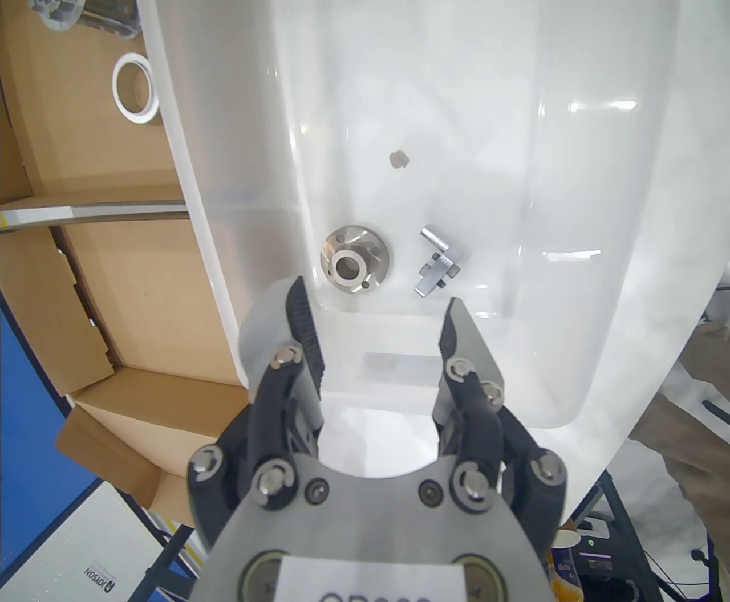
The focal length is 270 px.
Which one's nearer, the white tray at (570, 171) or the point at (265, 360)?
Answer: the point at (265, 360)
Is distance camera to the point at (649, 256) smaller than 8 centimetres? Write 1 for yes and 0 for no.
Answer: 0
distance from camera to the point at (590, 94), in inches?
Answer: approx. 5.4 inches
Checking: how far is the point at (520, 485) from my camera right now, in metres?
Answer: approx. 0.067 metres
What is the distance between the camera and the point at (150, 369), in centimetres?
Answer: approx. 33.1 centimetres
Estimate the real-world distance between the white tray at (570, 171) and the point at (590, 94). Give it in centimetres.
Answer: approx. 4.2 centimetres
